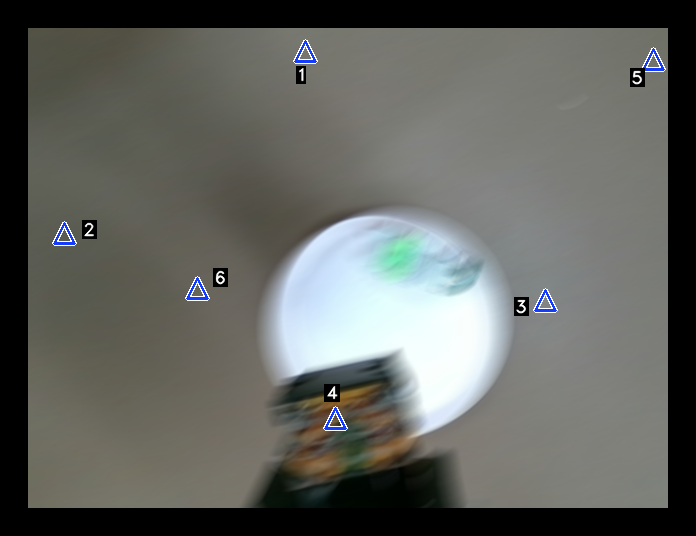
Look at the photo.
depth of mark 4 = 0.149 meters
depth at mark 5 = 0.380 meters
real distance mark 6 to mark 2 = 0.116 meters
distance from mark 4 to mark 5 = 0.387 meters
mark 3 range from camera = 0.409 meters
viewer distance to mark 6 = 0.437 meters
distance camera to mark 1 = 0.406 meters
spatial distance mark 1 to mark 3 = 0.271 meters
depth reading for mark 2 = 0.442 meters
